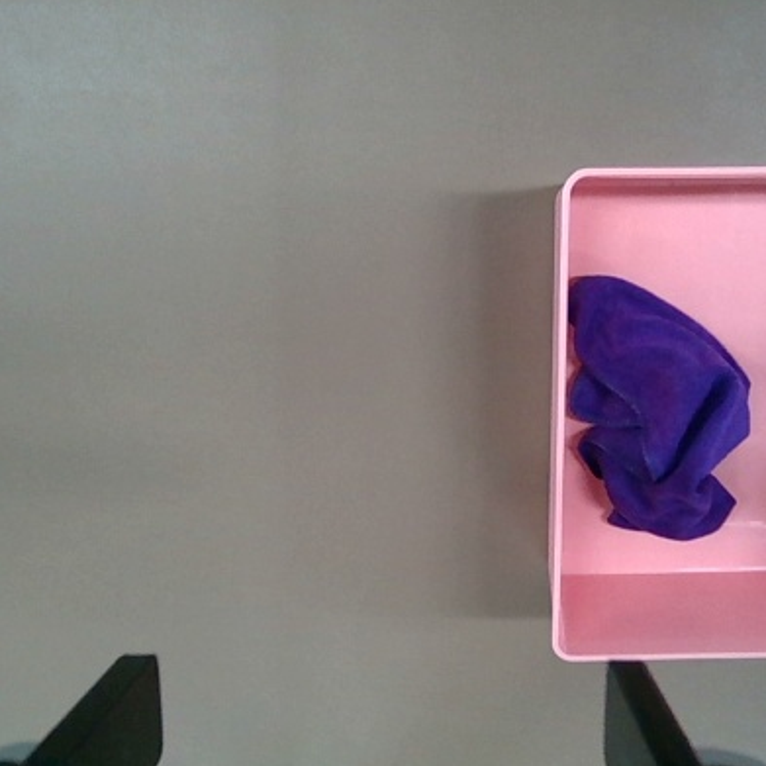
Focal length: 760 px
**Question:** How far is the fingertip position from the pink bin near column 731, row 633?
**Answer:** The pink bin near column 731, row 633 is 17.4 inches away.

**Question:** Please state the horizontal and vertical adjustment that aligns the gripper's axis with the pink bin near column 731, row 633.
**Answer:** Move the gripper 8.7 inches to the right and 5.8 inches down.

